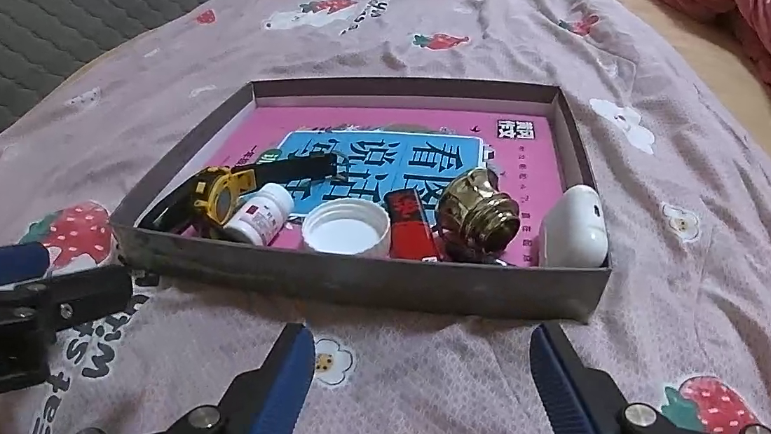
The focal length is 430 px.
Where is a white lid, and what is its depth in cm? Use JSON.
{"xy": [348, 228], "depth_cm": 24.6}
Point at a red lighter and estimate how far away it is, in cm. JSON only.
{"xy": [410, 223], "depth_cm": 24.6}
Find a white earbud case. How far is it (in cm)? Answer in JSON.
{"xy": [575, 228], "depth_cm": 20.0}
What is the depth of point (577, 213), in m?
0.206
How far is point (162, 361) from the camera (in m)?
0.196
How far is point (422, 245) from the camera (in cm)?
23.2
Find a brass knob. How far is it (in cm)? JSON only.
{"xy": [476, 206], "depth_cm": 22.2}
